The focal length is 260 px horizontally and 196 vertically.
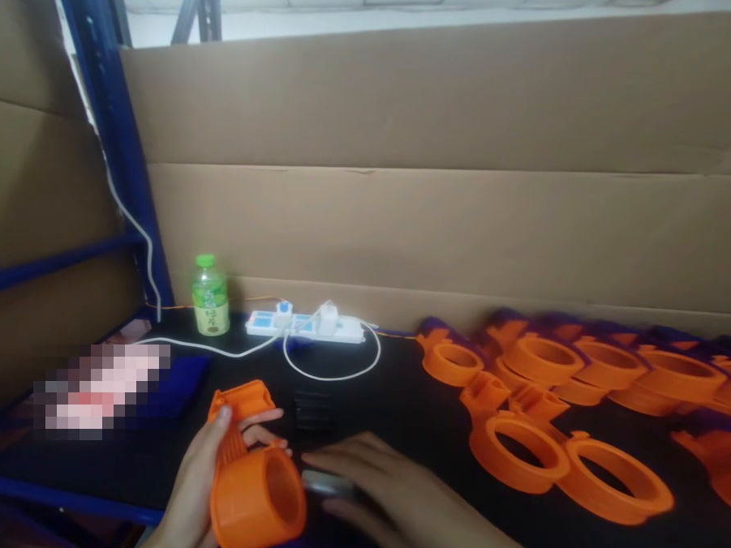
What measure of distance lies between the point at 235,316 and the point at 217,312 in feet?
0.298

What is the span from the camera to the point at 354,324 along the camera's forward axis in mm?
544

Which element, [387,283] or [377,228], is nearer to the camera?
[377,228]

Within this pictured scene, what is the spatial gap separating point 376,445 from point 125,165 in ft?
1.910

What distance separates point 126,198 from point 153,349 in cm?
45.5

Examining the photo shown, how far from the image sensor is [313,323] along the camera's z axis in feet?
1.668

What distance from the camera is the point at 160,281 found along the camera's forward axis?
45.4 cm

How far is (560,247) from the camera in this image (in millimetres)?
534

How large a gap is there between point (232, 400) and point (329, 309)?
25.8cm

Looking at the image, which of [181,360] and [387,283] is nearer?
[181,360]

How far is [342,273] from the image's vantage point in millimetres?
503

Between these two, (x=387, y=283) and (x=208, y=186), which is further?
(x=387, y=283)

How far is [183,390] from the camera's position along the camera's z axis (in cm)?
30.6

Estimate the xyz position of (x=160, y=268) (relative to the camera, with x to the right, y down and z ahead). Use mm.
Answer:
(-415, -14, 441)

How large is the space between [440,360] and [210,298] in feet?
1.330

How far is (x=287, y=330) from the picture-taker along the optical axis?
1.558 feet

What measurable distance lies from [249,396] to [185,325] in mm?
343

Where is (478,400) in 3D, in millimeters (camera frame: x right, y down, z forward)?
(157, 248, 451)

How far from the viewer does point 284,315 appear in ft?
1.662

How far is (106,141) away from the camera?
0.292 metres

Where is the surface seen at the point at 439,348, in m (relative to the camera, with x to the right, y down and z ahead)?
(0.116, 0.165, 0.492)
